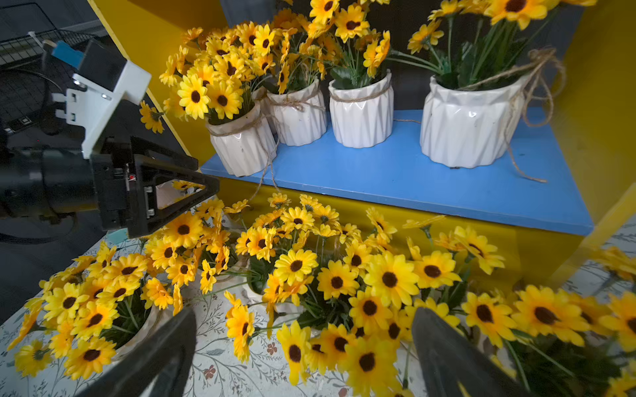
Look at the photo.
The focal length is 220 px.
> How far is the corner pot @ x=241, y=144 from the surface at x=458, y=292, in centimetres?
30.0 cm
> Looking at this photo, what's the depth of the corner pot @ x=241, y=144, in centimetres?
32.2 cm
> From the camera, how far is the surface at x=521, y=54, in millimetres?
219 mm
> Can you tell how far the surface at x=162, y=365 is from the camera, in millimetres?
74 mm
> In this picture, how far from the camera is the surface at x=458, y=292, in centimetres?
19.5 cm
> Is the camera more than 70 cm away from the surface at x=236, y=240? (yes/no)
no
